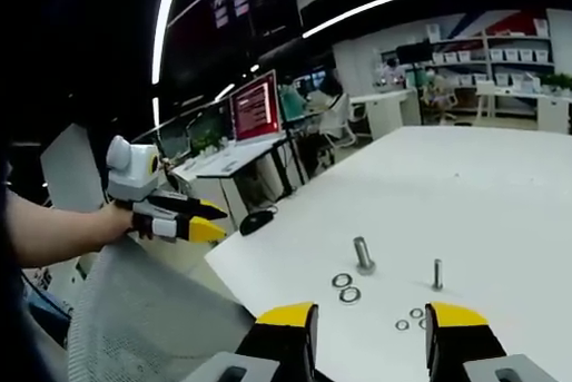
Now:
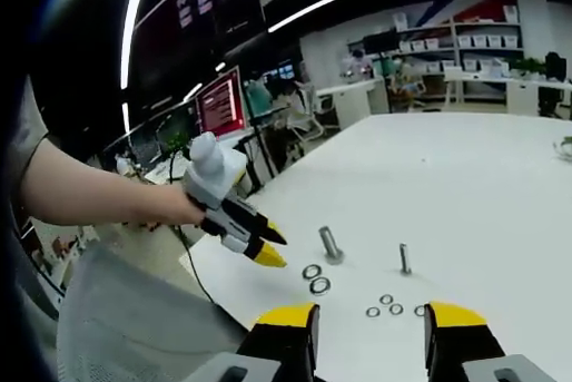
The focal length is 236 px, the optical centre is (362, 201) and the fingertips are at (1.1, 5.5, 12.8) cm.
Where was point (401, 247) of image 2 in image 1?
[435, 263]
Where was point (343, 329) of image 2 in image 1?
[367, 339]
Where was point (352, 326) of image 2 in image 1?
[377, 337]
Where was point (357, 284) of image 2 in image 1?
[388, 296]
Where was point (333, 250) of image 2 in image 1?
[365, 260]
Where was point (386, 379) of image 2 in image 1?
out of view
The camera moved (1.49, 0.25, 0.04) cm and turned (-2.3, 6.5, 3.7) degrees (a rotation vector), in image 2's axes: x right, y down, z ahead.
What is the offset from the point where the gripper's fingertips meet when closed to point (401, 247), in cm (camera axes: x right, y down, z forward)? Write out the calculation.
Match in image 1: (435, 263)
Lens distortion: small
With the camera's turn undone = (435, 263) rotated by (2.3, -6.5, -3.7) degrees = (409, 248)
Parallax in x = 409 - 401 = 8 px, too small to triangulate
Estimated depth ≈ 31.4 cm
Right of the camera = (x - centre x) × depth / focal length = (401 - 362) × 31.4 / 236 = 5.2 cm
Down from the camera = (y - centre y) × depth / focal length = (247 - 201) × 31.4 / 236 = 6.1 cm
From the fingertips = (right, down, depth) - fingertips = (5.2, 6.1, 31.4) - (1.1, 5.5, 12.8) = (4.1, 0.6, 18.6) cm
Between the fingers? no
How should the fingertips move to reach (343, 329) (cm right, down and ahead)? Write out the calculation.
Match in image 1: (367, 339)
Lens distortion: too large to triangulate
Estimated depth ≈ 28.2 cm
Right of the camera ≈ -2.5 cm
Down from the camera ≈ 17.0 cm
From the fingertips = (right, down, depth) - fingertips = (-2.5, 17.0, 28.2) - (1.1, 5.5, 12.8) = (-3.6, 11.5, 15.4) cm
Between the fingers? no
